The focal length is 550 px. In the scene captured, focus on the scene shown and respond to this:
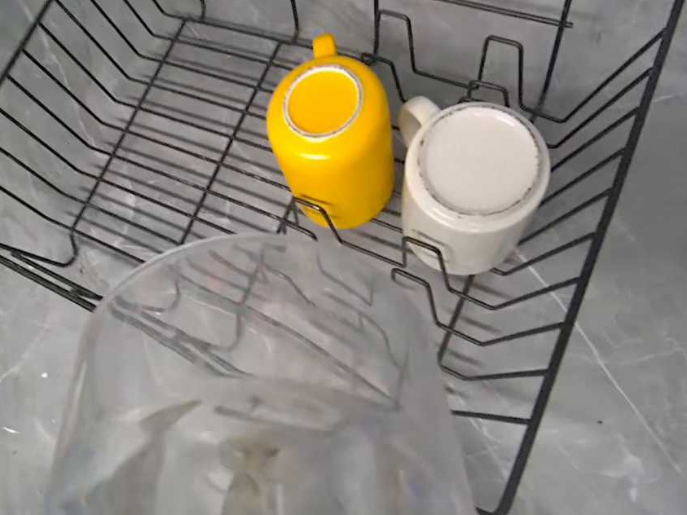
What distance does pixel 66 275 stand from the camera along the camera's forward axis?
48.0 centimetres

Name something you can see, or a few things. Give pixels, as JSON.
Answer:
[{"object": "clear glass", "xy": [251, 482]}]

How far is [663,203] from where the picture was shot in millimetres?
440

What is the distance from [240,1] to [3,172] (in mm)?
298

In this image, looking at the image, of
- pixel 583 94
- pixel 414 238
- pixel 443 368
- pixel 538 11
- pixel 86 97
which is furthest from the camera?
pixel 86 97

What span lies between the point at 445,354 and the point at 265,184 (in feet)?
0.666

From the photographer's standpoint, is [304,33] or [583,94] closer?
[583,94]

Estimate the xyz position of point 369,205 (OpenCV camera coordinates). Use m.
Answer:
(0.016, -0.035, 0.411)

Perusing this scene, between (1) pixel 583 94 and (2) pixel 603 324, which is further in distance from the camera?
(1) pixel 583 94

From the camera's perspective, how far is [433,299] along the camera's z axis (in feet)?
1.370

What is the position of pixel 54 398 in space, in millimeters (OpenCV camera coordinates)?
(-251, 116, 440)

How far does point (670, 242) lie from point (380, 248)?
199 mm

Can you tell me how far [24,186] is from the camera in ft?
1.708

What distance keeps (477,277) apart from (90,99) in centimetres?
41.5

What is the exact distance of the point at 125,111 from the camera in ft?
1.757

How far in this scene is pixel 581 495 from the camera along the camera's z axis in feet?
1.246

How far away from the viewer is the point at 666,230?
1.421ft

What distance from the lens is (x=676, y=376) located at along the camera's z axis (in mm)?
399
